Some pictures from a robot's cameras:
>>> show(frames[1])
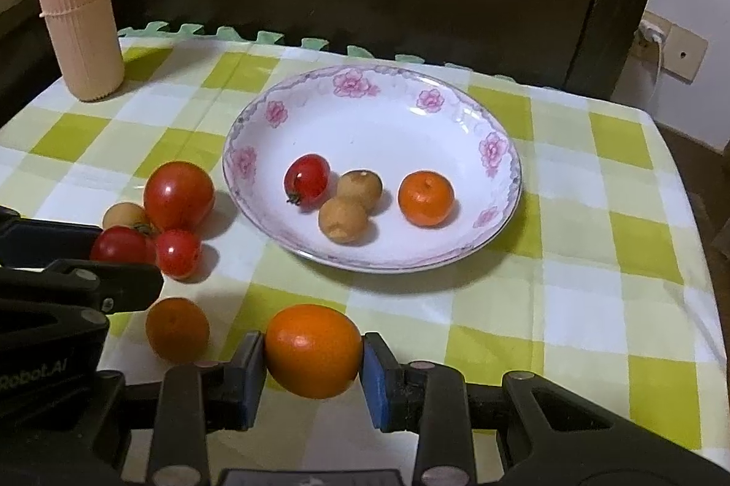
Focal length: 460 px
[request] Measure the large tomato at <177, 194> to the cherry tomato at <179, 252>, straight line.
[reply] 0.033 m.
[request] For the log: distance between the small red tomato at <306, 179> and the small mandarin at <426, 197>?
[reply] 0.069 m.
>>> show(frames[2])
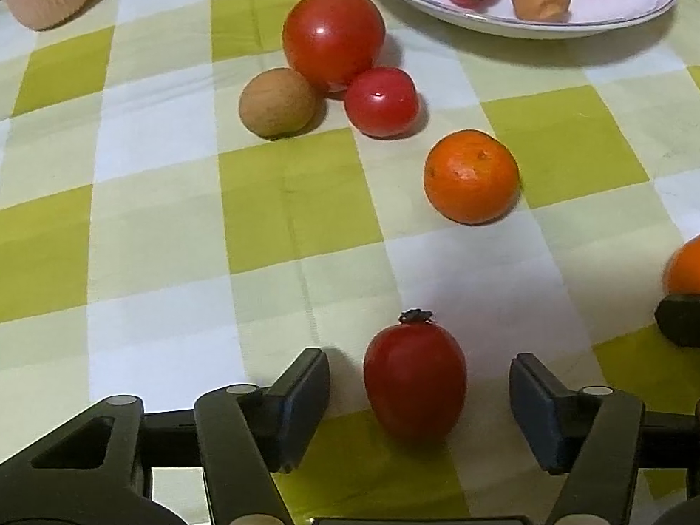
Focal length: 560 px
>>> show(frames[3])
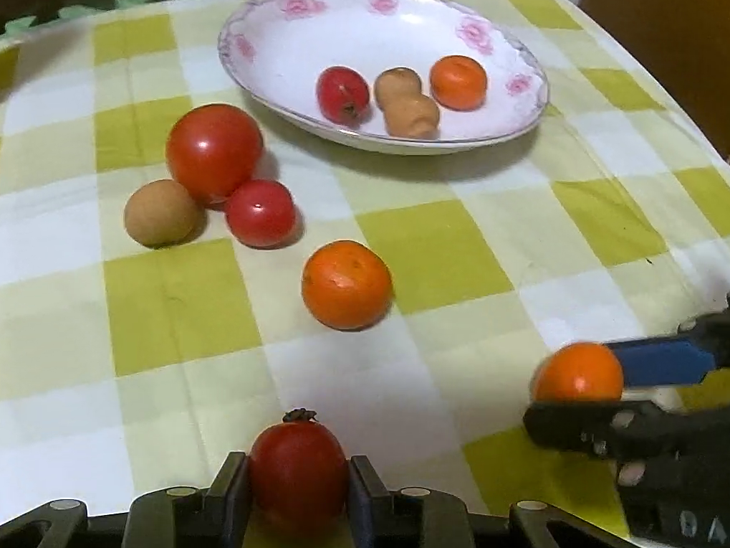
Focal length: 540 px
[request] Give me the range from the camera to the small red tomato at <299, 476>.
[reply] 0.140 m.
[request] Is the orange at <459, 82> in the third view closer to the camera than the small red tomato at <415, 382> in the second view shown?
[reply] No.
